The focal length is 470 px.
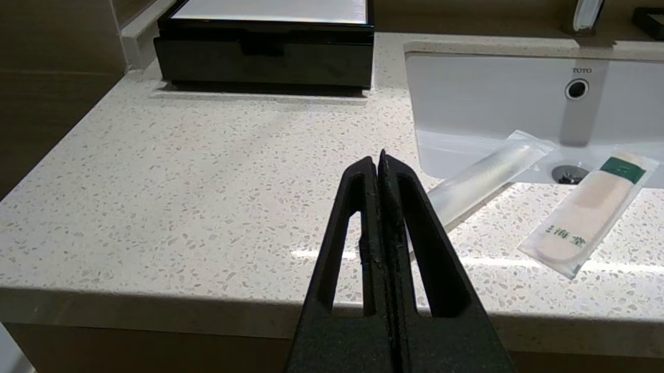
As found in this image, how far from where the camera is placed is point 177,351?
0.327 m

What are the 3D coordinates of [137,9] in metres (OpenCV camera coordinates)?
(-0.225, -0.204, 0.545)

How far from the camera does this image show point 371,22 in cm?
46.8

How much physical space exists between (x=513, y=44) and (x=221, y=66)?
37.4 cm

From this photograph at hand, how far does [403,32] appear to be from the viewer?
0.640 m

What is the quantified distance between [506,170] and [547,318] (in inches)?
5.29

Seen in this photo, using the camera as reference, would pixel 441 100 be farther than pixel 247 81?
Yes

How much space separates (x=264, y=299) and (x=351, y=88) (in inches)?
11.33

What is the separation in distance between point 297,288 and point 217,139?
18.4 cm

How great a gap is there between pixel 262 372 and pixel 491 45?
0.484m

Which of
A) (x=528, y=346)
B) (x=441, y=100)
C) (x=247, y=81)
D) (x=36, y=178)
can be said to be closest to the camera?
(x=528, y=346)

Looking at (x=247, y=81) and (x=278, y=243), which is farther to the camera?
(x=247, y=81)

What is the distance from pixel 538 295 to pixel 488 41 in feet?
1.404

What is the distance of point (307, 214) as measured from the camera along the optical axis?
13.26 inches

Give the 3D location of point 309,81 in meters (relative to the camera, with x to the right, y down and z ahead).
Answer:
(-0.023, -0.106, 0.474)

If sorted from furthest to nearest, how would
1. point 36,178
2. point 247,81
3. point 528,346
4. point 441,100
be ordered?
point 441,100
point 247,81
point 36,178
point 528,346

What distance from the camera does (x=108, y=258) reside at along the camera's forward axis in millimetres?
303

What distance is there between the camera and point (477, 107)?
63.0 centimetres

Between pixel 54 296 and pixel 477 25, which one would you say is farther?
pixel 477 25

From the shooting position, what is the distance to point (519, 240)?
0.316m

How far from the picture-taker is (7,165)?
62.5 cm

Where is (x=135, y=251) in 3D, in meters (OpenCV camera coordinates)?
(-0.129, 0.043, 0.308)

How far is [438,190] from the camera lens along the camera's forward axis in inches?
13.71
